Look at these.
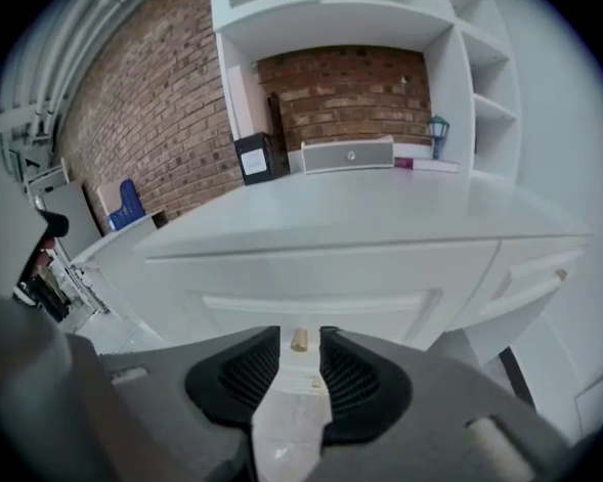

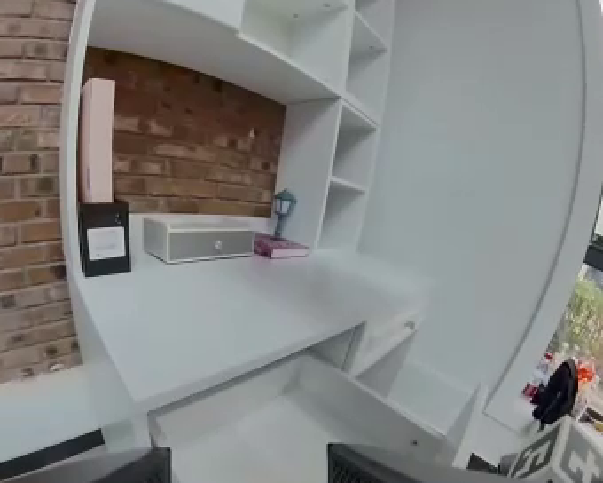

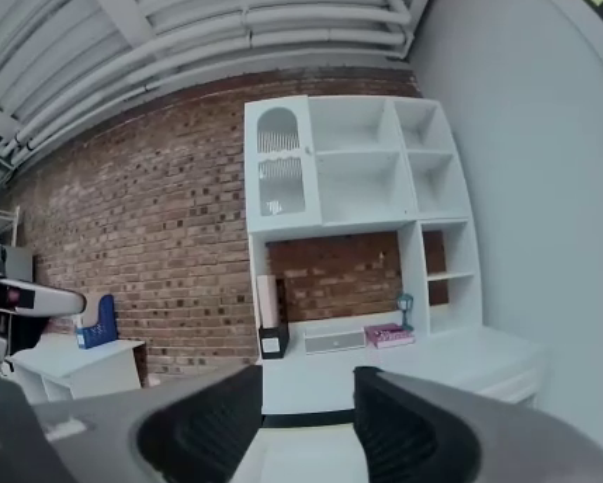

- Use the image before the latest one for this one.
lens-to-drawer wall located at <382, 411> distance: 15.4 inches
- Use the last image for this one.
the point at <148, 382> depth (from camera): 40.8 inches
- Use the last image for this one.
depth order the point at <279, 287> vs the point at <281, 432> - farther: the point at <279, 287>
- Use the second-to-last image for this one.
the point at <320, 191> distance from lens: 35.5 inches
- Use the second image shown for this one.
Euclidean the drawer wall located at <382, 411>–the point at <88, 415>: 36.0 inches
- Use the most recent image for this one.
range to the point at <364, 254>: 44.6 inches
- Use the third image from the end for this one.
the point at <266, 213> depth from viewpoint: 5.4 inches
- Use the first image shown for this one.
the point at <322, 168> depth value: 15.2 inches
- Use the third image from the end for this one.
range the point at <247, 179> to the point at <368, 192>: 13.6 inches
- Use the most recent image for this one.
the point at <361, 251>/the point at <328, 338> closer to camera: the point at <328, 338>
